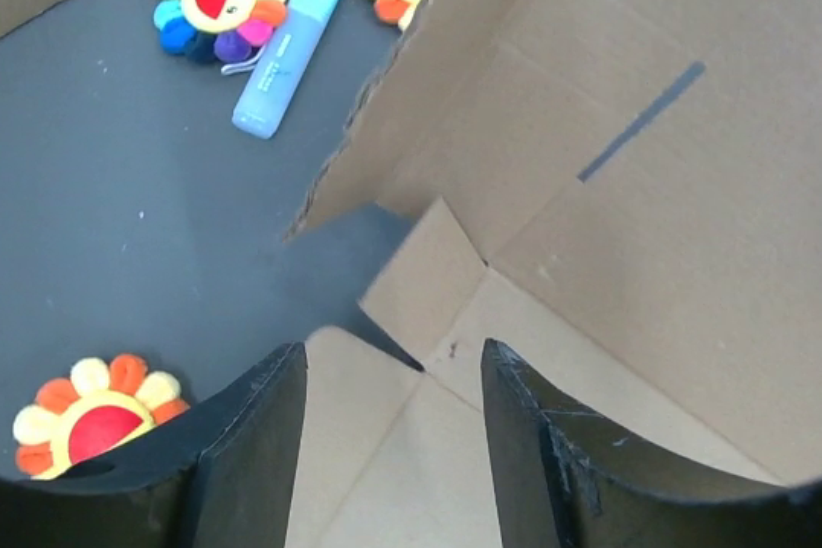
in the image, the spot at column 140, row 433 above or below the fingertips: below
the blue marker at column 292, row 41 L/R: left
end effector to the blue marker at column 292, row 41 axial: 219mm
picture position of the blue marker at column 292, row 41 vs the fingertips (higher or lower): higher
